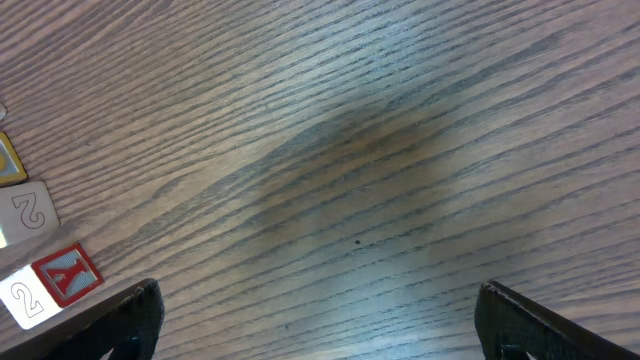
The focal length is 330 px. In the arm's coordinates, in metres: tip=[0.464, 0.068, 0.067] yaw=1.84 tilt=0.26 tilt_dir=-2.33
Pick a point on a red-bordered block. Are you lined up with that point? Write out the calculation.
Red-bordered block: pixel (65, 270)
Where the gripper would land: (337, 218)
Error right in the picture ≈ -0.151 m
Error up in the picture ≈ -0.034 m
Picture right, in the arm's axes = (cos(yaw), sin(yaw)) = (cos(1.84), sin(1.84)) = (-0.266, 0.964)
Picture up, in the arm's axes = (-sin(yaw), cos(yaw)) = (-0.964, -0.266)
Move = error right × picture right + error up × picture up = -0.151 × (-0.266, 0.964) + (-0.034) × (-0.964, -0.266) = (0.073, -0.137) m
Target = tip + move = (0.464, 0.068) + (0.073, -0.137) = (0.537, -0.069) m
Length of the move = √(0.073² + (-0.137)²) = 0.155 m
Lined up (within 0.02 m)? 0.155 ≥ 0.02, so no
